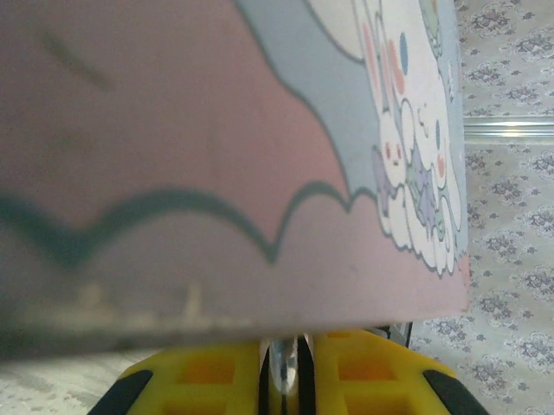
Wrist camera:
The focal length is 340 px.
Distance between the spot at pixel 505,62 and the spot at pixel 490,37 please
A) 13 centimeters
B) 6 centimeters
C) 27 centimeters
D) 55 centimeters
Answer: B) 6 centimeters
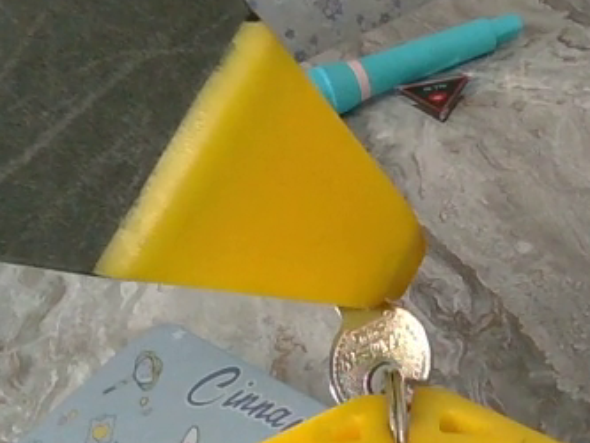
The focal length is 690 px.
Distance between the spot at pixel 355,96 and the spot at pixel 178,0 please
A) 50 centimeters
B) 162 centimeters
C) 291 centimeters
D) 90 centimeters
Answer: A) 50 centimeters
